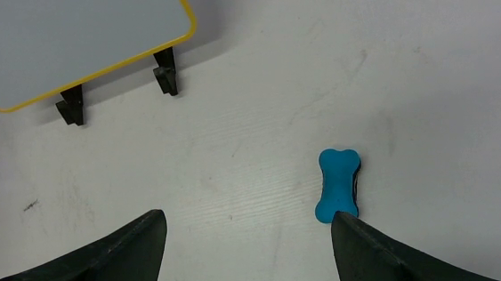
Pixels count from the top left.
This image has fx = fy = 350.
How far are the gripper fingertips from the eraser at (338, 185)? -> Around 7.7 inches to the eraser at (338, 185).
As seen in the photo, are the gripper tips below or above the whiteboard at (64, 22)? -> In the photo, the gripper tips are below the whiteboard at (64, 22).
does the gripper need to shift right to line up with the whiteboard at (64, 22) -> No.
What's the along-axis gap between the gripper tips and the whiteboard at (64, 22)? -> 11.5 inches along the approach axis.
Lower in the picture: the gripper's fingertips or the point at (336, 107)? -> The gripper's fingertips are lower in the picture.
